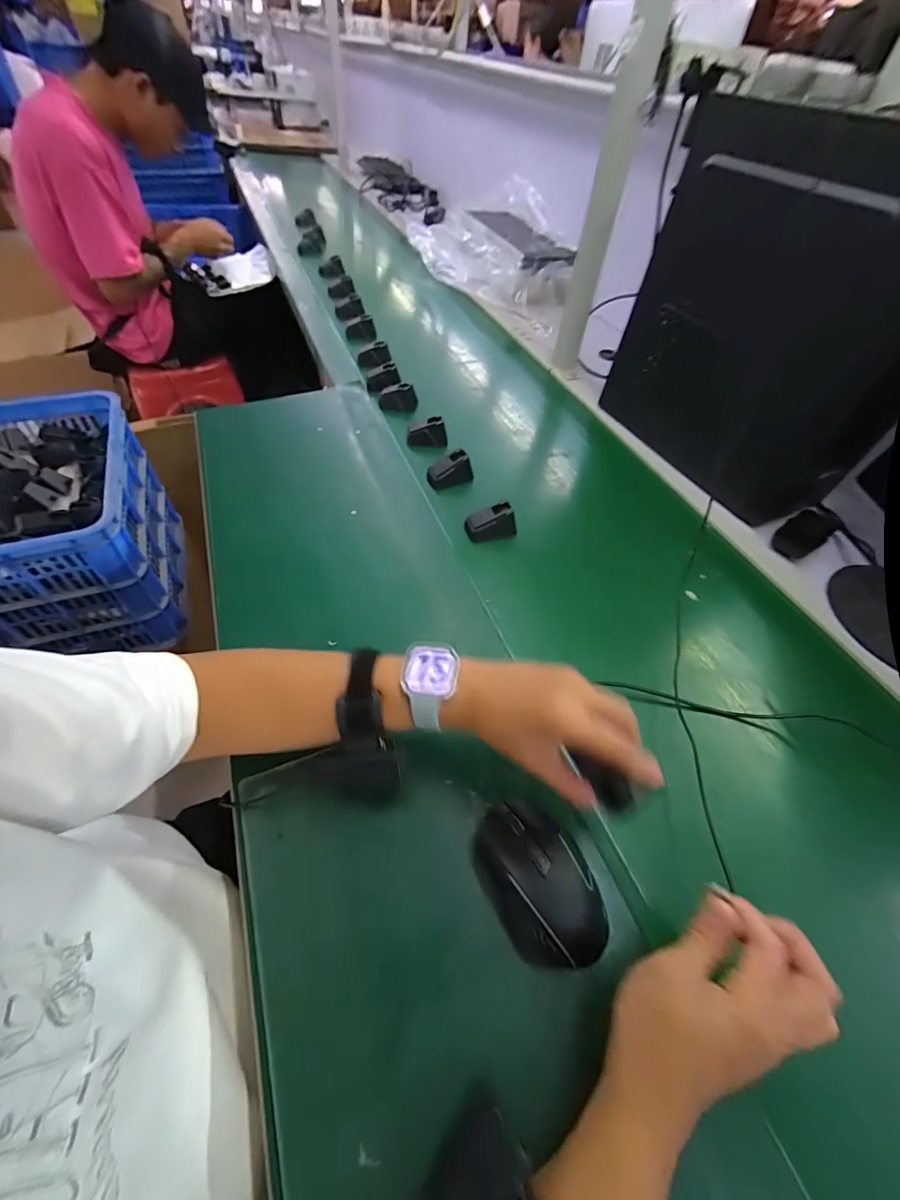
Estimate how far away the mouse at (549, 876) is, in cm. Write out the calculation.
Opposite edges: (496, 803), (584, 969)
True size ≈ 14.8 cm
Size in the image = √((584 - 496)² + (969 - 803)²) = 188 px
Focal length ≈ 440 px
Depth = focal length × true size / size in the image = 440 × 14.8 / 188 = 34.6 cm
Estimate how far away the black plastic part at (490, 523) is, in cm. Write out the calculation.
Opposite edges: (464, 527), (515, 519)
True size ≈ 7.2 cm
Size in the image = √((515 - 464)² + (527 - 519)²) = 52 px
Depth = focal length × true size / size in the image = 440 × 7.2 / 52 = 60.9 cm
